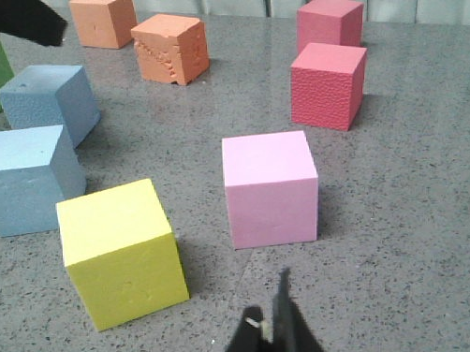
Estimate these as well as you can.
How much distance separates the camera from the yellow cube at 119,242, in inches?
10.3in
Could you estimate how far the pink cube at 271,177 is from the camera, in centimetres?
30.5cm
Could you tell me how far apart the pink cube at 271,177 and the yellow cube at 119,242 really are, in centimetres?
10.5cm
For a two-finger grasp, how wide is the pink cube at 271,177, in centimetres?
6.1cm
